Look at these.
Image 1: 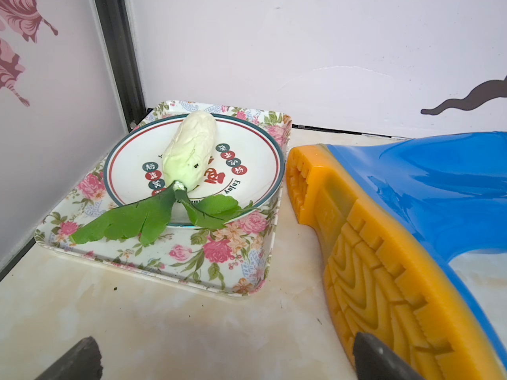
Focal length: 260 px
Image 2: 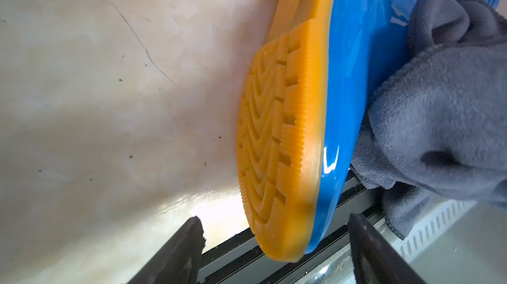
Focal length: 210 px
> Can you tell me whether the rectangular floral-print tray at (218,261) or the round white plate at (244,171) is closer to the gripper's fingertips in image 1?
the rectangular floral-print tray
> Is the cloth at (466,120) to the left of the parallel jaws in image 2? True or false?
false
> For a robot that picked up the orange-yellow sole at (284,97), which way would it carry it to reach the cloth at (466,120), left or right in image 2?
right
